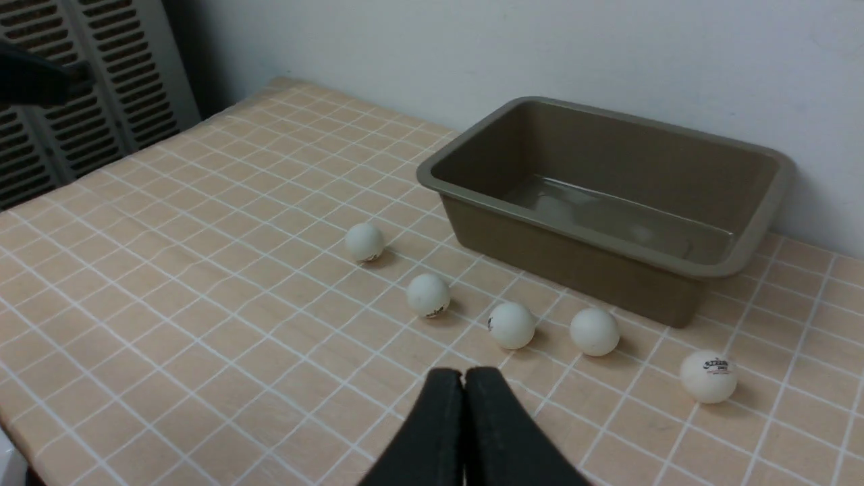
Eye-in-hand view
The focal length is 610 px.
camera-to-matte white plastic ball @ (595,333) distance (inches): 19
